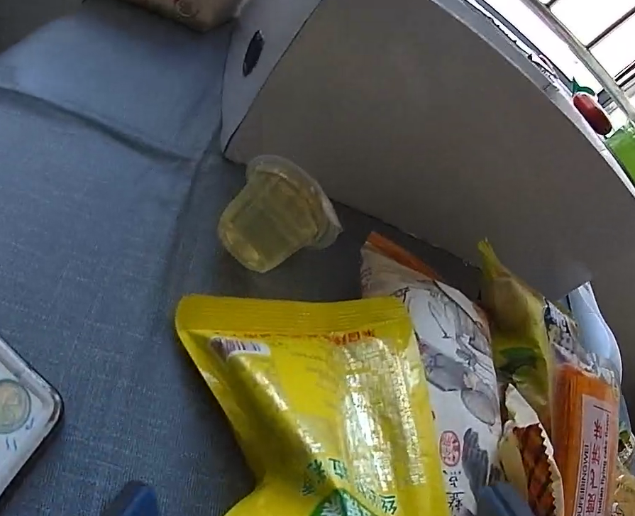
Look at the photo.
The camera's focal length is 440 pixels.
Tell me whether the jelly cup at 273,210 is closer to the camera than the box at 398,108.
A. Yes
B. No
A

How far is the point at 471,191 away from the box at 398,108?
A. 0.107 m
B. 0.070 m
B

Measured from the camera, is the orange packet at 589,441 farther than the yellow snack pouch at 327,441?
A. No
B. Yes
B

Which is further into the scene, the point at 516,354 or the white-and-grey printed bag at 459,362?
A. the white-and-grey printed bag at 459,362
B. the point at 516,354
B

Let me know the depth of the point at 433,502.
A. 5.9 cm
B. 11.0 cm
B

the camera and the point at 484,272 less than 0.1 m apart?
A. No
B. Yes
A

